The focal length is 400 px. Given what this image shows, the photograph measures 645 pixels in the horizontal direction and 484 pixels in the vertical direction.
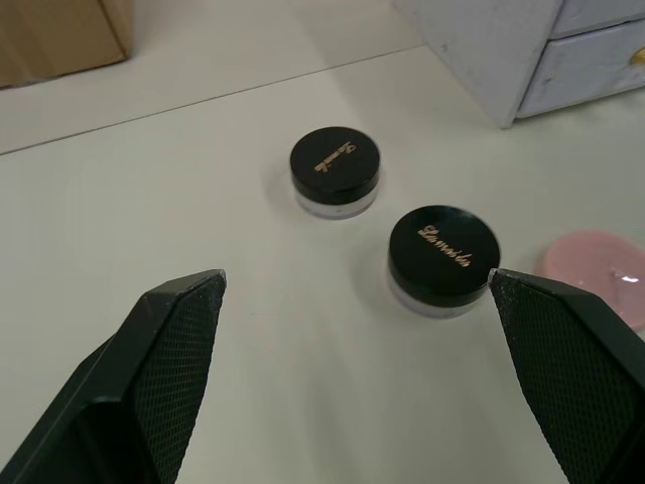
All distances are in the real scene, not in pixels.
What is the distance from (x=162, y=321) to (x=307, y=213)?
0.573ft

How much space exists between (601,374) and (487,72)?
0.244 m

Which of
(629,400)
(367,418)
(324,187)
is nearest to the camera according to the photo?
(629,400)

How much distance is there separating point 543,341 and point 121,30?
0.371m

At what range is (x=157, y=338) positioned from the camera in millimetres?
64

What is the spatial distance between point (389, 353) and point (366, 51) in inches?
9.91

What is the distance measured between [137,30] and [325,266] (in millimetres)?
323

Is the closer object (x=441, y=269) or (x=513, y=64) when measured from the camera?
(x=441, y=269)

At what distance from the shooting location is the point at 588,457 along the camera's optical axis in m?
0.065

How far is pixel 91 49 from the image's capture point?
31.5cm

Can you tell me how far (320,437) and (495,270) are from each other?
4.28 inches

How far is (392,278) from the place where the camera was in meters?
0.197

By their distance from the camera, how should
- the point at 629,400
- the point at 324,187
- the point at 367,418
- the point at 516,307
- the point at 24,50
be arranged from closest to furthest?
the point at 629,400 → the point at 516,307 → the point at 367,418 → the point at 324,187 → the point at 24,50

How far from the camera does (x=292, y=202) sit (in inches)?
9.61

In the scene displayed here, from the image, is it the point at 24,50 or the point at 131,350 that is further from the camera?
the point at 24,50

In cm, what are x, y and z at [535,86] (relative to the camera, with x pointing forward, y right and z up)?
(23.2, 12.9, 9.2)

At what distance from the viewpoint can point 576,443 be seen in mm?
67

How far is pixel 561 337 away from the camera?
0.237 ft

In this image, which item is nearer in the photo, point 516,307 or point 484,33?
point 516,307

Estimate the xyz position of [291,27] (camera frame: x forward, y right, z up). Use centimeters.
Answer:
(35.4, -2.6, 19.2)

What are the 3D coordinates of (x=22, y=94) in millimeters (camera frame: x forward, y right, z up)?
(333, -254, 125)

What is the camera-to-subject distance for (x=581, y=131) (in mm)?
255

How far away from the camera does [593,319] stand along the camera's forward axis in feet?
0.222
